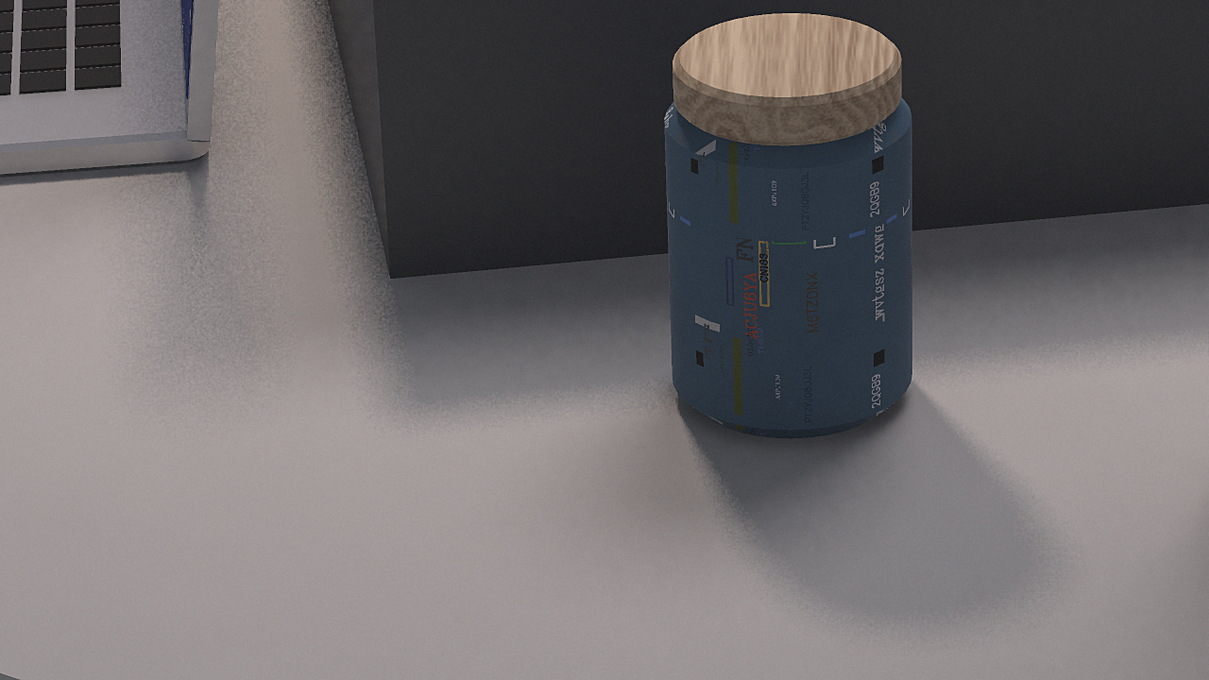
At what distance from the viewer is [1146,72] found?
1.40 metres

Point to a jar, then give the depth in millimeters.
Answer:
(790,225), 1246 millimeters

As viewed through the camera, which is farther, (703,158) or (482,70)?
(482,70)

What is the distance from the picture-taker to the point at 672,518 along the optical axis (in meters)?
1.24

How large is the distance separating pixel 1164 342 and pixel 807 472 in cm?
13.6

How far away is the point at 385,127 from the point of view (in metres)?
1.37

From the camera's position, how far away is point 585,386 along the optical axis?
1318mm

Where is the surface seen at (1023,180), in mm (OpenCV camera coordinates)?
(135, -51, 1406)

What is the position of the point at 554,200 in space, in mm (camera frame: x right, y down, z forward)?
(-16, -44, 1386)

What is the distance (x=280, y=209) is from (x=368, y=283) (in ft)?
0.22

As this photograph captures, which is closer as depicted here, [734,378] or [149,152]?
[734,378]

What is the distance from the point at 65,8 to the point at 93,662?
445 millimetres

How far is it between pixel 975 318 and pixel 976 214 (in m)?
0.07

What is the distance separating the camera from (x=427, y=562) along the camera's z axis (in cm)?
122.5

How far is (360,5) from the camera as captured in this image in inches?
55.61

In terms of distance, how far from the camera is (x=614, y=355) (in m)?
1.34

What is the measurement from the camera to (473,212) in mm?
1384
